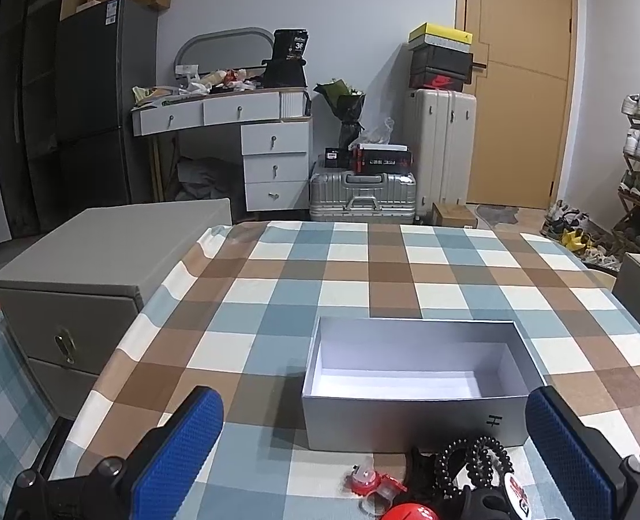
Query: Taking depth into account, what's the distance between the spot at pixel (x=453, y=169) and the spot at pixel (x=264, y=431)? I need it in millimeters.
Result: 1686 mm
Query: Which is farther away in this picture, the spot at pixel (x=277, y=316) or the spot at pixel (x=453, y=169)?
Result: the spot at pixel (x=453, y=169)
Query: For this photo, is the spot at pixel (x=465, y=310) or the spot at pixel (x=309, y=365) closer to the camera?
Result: the spot at pixel (x=309, y=365)
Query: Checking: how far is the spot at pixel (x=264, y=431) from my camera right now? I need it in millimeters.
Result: 270 mm
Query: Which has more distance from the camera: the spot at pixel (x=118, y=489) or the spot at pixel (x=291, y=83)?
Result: the spot at pixel (x=291, y=83)
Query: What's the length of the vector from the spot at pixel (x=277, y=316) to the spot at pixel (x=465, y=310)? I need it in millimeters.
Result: 234 mm
